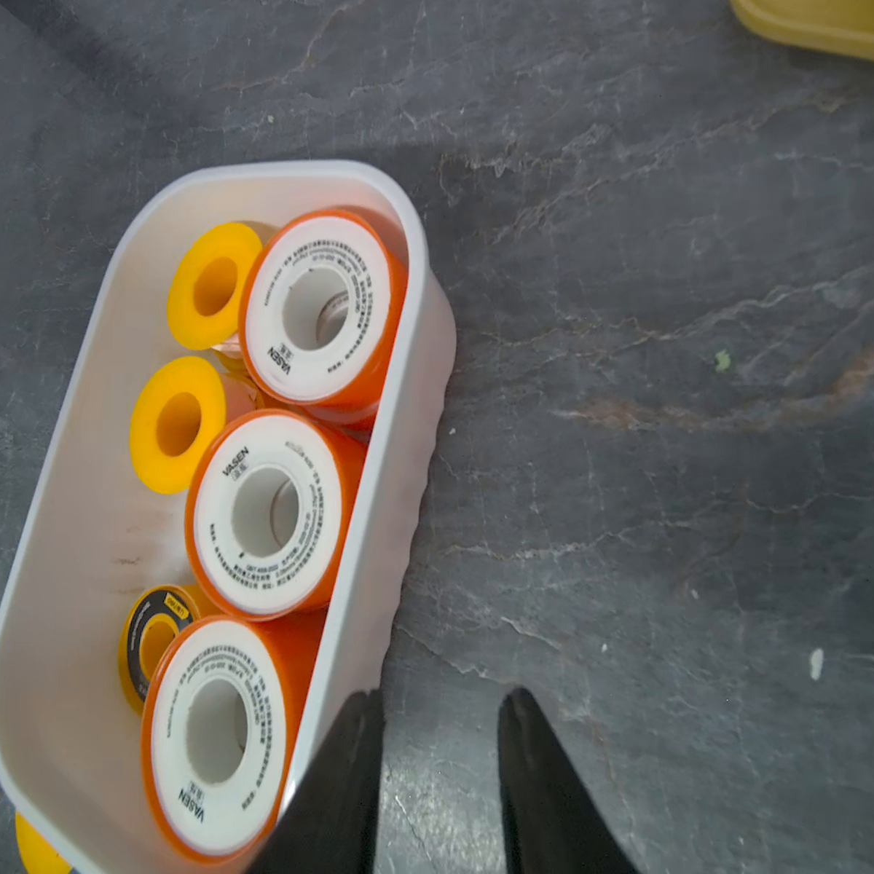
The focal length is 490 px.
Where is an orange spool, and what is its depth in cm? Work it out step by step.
Pixel: (328, 280)
Endpoints: (297, 405), (344, 211)
Size in pixels = √((344 − 297)² + (405 − 211)²) = 200 px
True size ≈ 7.2 cm
Distance = focal length × true size ÷ size in pixels = 490 × 7.2 ÷ 200 = 17.6 cm
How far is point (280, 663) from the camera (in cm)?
16.4
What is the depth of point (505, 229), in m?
0.223
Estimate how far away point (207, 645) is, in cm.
18.2
